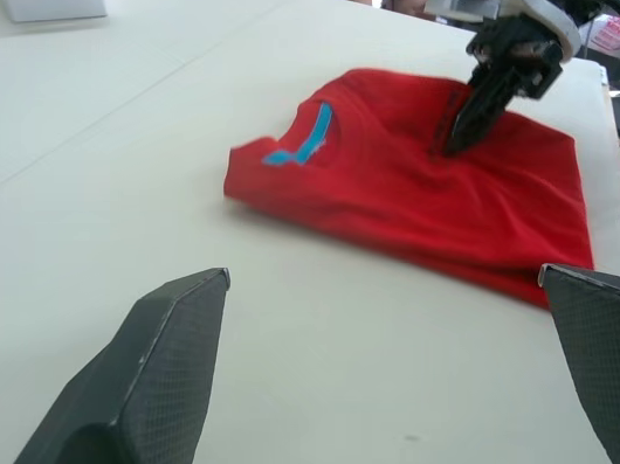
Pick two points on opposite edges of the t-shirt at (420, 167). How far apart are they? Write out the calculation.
True size: about 21.4 cm
Edge pixels: (293, 124), (586, 223)
Size in the image = sqrt((586 - 293)^2 + (223 - 124)^2) = 309 px
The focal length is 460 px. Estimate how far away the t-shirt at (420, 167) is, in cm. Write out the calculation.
Depth = focal length * true size / size in the image = 460 * 21.4 / 309 = 31.9 cm
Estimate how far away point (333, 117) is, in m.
0.35
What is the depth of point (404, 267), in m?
0.26
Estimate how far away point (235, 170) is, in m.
0.28
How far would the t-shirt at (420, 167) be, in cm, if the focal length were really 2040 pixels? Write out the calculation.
Depth = focal length * true size / size in the image = 2040 * 21.4 / 309 = 141.3 cm
